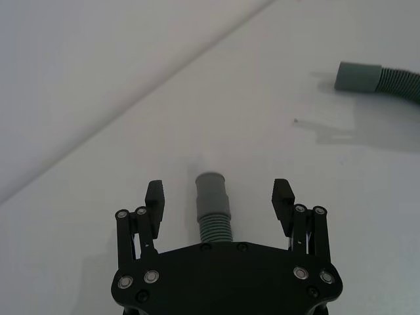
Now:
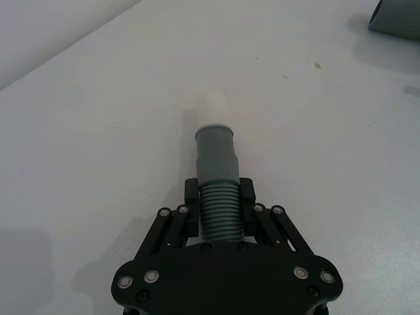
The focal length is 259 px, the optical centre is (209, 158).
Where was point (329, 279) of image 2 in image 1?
on the gripper
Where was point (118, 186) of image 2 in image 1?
hidden
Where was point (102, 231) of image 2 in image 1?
hidden
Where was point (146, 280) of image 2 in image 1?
on the gripper
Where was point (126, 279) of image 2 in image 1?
on the gripper
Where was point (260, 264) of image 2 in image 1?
on the gripper
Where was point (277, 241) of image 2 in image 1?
on the gripper
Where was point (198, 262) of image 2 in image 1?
on the gripper
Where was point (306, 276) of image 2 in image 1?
on the gripper
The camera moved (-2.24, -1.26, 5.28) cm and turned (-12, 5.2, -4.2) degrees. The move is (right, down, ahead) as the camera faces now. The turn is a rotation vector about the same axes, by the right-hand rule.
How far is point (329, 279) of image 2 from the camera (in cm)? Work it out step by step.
Match in image 1: it moves with the camera, so can't triangulate
Depth ≈ 9.3 cm
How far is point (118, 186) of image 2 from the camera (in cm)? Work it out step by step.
Match in image 1: hidden, so can't triangulate
Depth ≈ 18.3 cm
